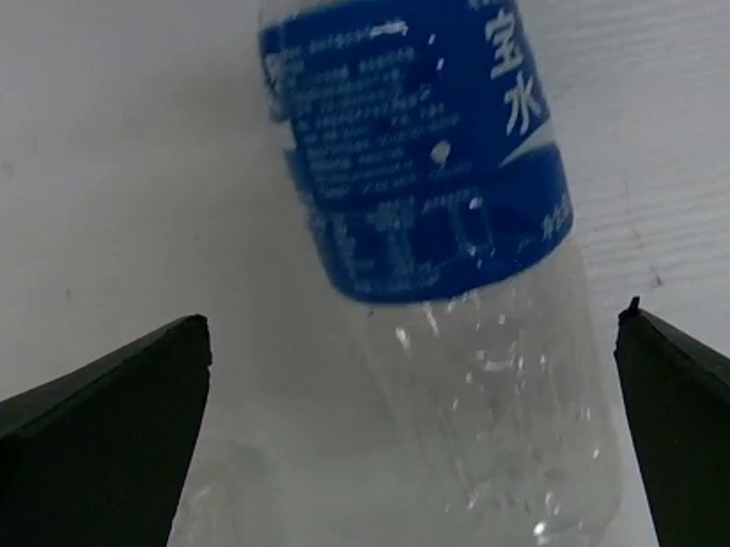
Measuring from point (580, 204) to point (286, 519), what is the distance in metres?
0.17

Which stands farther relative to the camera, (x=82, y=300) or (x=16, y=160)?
(x=82, y=300)

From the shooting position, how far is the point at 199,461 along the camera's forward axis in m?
0.27

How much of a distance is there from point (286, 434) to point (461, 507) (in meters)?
0.07

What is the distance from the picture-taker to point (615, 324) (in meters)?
0.23

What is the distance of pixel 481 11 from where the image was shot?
141 millimetres

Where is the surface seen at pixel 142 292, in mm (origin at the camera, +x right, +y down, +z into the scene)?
(-72, 6, 238)

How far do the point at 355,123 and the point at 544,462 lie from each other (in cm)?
16.7

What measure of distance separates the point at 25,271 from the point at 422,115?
0.16 m

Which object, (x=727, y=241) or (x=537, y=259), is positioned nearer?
(x=537, y=259)

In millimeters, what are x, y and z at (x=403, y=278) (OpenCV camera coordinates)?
(9, 1, 161)

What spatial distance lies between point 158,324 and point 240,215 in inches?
1.99

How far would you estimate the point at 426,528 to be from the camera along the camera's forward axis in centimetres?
27.8

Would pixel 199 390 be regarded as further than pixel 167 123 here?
No

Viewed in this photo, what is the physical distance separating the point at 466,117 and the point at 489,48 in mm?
15

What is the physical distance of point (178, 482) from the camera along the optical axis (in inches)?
5.42

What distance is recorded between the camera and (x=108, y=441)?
0.11 meters

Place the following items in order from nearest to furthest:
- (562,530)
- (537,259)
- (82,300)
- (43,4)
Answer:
1. (537,259)
2. (43,4)
3. (82,300)
4. (562,530)

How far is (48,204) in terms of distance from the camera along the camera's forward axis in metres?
0.23

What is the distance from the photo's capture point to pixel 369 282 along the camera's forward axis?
0.540 ft

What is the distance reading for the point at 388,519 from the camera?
10.91 inches

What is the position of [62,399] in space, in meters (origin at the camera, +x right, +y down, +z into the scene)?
(-0.042, 0.018, 0.104)

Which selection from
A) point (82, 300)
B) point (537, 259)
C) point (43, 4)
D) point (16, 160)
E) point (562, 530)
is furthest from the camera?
point (562, 530)
